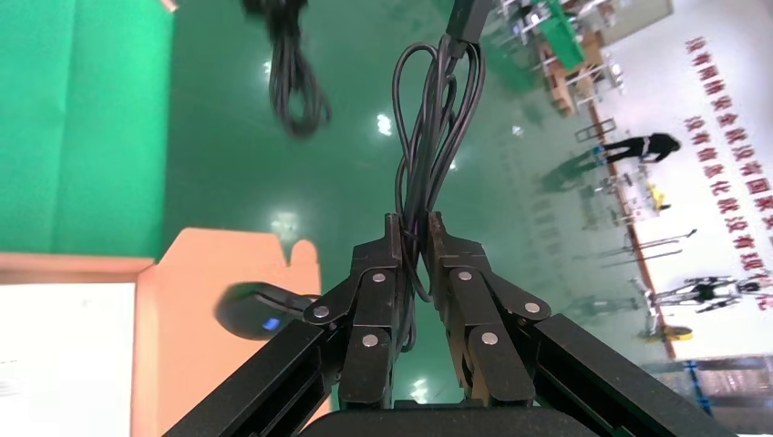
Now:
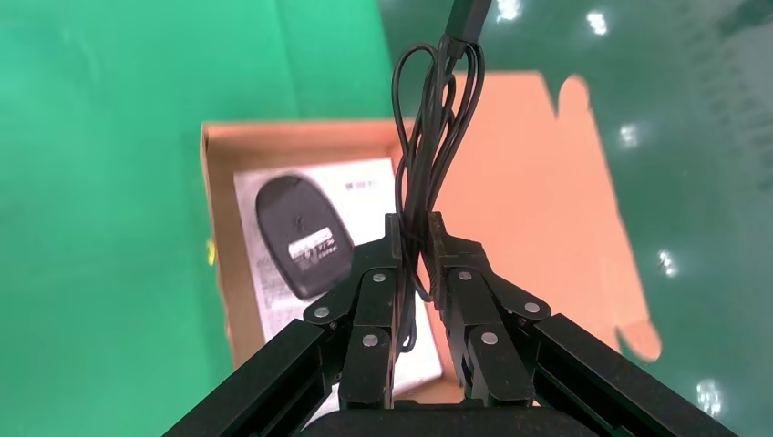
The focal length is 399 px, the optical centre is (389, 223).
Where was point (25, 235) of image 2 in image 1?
out of view
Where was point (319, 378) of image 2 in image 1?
on the gripper
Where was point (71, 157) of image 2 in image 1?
out of view
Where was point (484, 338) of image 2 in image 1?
on the gripper
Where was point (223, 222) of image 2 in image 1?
out of view
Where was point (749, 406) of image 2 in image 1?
out of view
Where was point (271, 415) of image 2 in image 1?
on the gripper
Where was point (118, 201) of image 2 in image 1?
out of view
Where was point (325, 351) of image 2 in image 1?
on the gripper
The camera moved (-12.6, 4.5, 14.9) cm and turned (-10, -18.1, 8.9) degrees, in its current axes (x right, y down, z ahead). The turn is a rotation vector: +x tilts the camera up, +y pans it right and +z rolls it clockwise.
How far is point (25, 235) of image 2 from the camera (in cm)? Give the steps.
In image 1: out of view, so can't triangulate
Estimated depth ≈ 27.0 cm
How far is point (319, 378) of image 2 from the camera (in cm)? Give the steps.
In image 1: it moves with the camera, so can't triangulate
Estimated depth ≈ 9.3 cm
